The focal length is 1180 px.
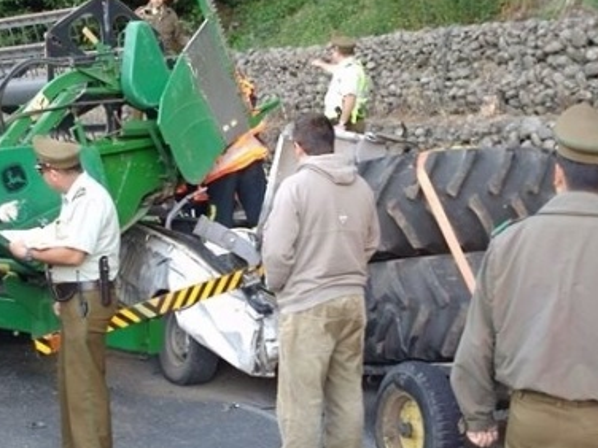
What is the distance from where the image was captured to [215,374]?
24.7 ft

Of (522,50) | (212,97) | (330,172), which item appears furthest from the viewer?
(522,50)

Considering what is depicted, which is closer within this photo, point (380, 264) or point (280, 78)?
point (380, 264)

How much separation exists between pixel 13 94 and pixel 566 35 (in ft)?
18.8

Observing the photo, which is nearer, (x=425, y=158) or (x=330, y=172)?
(x=330, y=172)

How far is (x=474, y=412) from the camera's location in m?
3.56

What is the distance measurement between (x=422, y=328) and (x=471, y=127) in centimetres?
596

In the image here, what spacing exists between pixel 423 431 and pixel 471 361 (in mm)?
1815

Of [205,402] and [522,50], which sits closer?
[205,402]

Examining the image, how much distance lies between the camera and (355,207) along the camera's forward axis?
519 cm

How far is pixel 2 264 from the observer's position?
706 cm

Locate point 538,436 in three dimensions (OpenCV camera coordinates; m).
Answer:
(0.67, 0.60, 3.35)

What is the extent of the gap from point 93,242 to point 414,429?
1727 millimetres

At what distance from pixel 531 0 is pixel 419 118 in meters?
3.01

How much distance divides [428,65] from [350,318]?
8427 millimetres

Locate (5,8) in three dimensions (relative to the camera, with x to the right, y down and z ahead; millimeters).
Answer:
(-5122, -3763, 20581)

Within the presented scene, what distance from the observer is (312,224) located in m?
5.11

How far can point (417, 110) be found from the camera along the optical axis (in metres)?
13.2

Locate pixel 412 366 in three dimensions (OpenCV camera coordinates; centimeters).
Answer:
(52, 65, 543)

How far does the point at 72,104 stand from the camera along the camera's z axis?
6.95m

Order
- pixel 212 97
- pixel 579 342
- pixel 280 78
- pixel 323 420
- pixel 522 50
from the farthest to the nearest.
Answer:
pixel 280 78, pixel 522 50, pixel 212 97, pixel 323 420, pixel 579 342

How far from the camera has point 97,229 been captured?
559 cm

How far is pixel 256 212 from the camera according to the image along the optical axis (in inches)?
326
